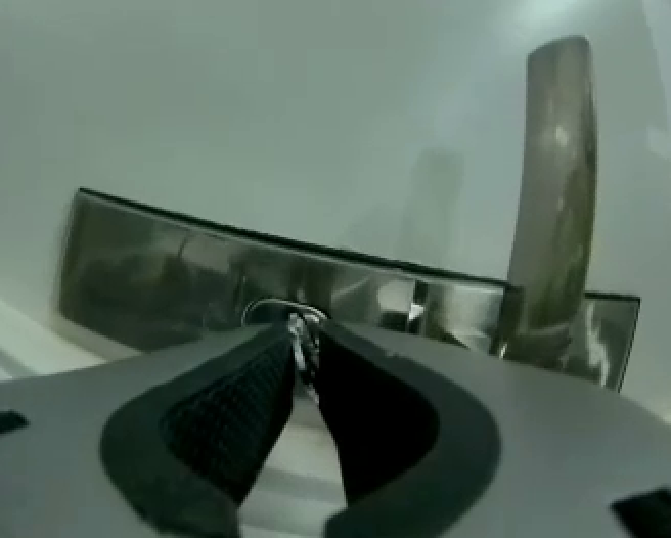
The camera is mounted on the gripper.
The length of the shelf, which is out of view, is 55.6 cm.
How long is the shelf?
55.6 cm
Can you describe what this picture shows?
A gripper with dark padded fingers is in front of a shiny metal plate with a curved metal handle, mounted on a smooth pale surface.
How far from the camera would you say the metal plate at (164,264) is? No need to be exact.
I'd say 13 centimeters.
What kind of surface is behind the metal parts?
A smooth, pale, glossy surface
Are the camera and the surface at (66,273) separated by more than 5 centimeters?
yep
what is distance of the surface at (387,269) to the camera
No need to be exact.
It's roughly 14 centimeters from the lens.
